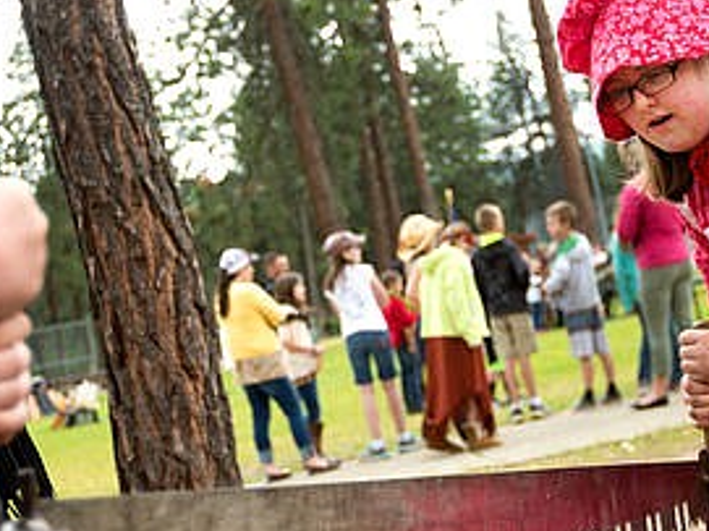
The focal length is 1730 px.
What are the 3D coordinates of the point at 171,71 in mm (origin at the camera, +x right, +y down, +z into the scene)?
(-3746, -3958, 35339)

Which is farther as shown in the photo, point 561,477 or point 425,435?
point 425,435

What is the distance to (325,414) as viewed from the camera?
20824 millimetres

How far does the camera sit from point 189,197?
48749 mm

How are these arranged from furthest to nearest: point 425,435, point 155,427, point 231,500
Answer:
point 425,435 → point 155,427 → point 231,500

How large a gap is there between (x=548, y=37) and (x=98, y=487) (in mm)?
16832

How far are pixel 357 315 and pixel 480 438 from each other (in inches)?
69.4

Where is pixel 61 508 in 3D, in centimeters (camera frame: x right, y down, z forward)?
(-39, 32, 227)

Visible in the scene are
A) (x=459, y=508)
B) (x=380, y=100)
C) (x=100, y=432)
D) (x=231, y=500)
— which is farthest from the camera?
(x=380, y=100)

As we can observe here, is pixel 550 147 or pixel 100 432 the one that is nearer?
pixel 100 432

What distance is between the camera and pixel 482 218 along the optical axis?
604 inches

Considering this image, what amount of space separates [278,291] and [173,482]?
10.4m

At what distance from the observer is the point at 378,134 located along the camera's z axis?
4033cm

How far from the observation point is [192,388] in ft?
21.4

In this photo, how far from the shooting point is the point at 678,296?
45.0 feet

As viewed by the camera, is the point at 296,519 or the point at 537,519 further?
the point at 537,519

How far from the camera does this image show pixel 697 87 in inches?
145

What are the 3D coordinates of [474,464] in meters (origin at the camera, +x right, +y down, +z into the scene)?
(0.83, 1.38, 12.05)

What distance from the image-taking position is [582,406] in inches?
612

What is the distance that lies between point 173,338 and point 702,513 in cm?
305

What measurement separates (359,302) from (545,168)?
59403 mm

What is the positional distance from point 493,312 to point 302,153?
15.6m

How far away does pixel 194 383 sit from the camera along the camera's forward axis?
653cm
